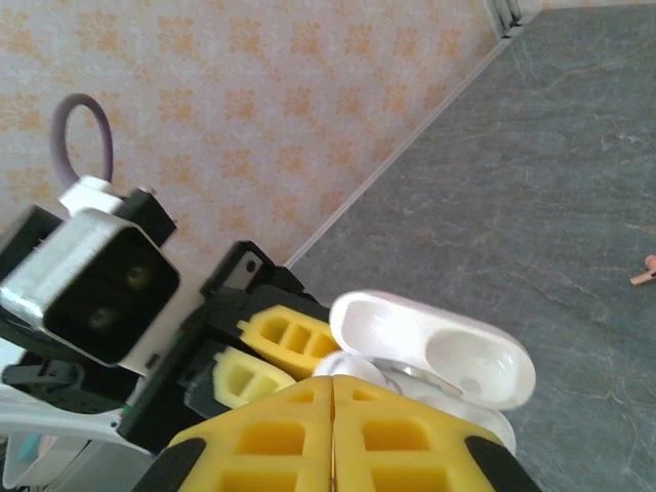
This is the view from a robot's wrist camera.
> Farther one, the point at (485, 393) or the point at (115, 103)?
point at (115, 103)
> what's the real distance the point at (411, 334) to the point at (310, 57)
(in mm) A rough figure will do.
608
> What's the camera's distance to the point at (349, 141) (mm)? A rough figure will do.
726
> How far does the point at (451, 412) lie from the point of view of this shot (mm)? A rough figure will do.
114
> i need the depth for the point at (411, 334)
(in mm) A rough figure will do.
119
> Tell me if the point at (310, 57) is beyond 390 millimeters from the camera.
yes
> How far would I have to move to get from the point at (115, 103) to the point at (349, 141) in a straight line (mm)? A rough figure will do.
375
